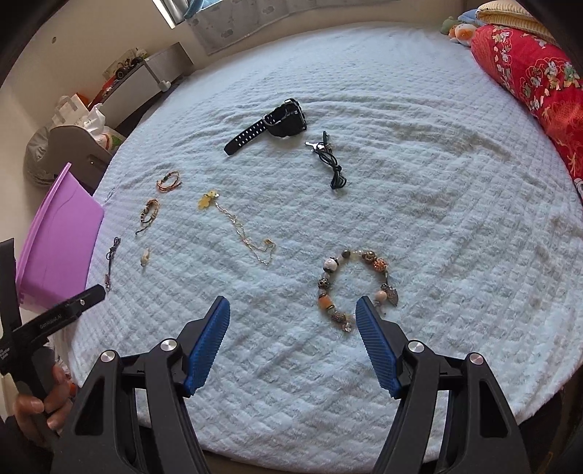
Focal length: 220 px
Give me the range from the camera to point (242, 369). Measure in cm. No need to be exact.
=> Its depth is about 18 cm.
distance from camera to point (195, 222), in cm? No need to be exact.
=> Around 28 cm.
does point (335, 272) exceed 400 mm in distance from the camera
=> no
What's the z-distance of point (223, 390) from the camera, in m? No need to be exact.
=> About 0.18 m.
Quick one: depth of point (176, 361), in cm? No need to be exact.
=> About 7 cm.
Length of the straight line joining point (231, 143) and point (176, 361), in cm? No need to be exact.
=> It comes to 33 cm.
